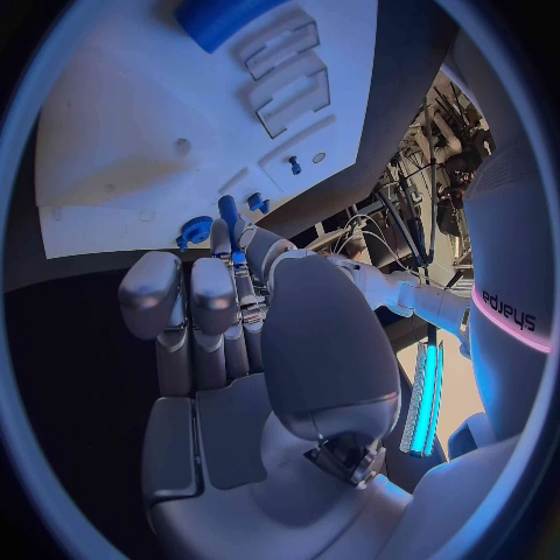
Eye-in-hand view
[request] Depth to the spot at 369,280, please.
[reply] Approximately 347mm
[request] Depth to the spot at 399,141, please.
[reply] Approximately 238mm
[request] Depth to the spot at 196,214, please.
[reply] Approximately 230mm
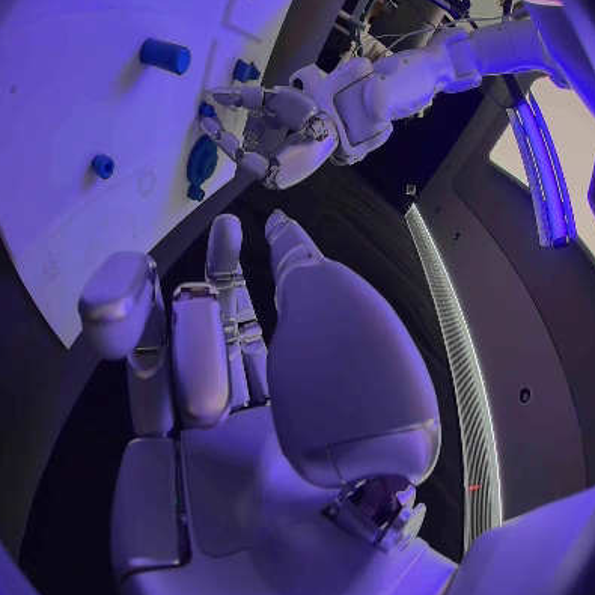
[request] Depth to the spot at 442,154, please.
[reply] Approximately 2275mm
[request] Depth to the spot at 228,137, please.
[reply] Approximately 199mm
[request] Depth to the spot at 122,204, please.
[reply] Approximately 143mm
